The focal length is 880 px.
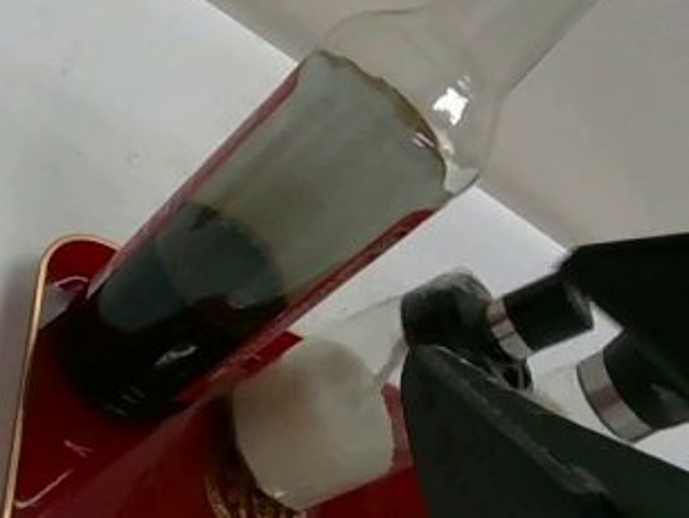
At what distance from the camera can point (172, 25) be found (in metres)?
0.561

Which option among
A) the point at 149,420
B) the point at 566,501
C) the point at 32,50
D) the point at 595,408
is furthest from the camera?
the point at 595,408

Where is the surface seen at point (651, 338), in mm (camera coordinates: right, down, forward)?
(91, 24, 284)

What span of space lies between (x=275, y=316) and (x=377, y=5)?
43.3cm

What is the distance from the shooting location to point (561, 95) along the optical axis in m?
0.741

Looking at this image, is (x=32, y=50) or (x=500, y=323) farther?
(x=32, y=50)

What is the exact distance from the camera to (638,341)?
11.35 inches

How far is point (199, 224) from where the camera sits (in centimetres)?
28.9

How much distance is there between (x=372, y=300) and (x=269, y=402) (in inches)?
8.05

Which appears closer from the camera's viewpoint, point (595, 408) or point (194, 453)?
point (194, 453)

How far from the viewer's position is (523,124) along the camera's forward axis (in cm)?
76.0

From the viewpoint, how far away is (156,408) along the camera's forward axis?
33.4cm

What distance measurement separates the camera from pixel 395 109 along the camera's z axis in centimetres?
25.3

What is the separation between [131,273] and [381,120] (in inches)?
4.40

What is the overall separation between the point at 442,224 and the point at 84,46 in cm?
31.1

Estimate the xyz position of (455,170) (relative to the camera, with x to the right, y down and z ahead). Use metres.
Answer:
(0.031, -0.026, 0.263)

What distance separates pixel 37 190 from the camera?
1.258 feet

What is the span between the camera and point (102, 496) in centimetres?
31.1

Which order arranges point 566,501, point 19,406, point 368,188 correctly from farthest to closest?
point 19,406, point 368,188, point 566,501

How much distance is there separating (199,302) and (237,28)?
377 mm

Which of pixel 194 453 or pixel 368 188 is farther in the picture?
pixel 194 453

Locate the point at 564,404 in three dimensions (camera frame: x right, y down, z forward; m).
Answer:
(0.112, 0.076, 0.485)

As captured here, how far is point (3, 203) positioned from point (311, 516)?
19.3 cm
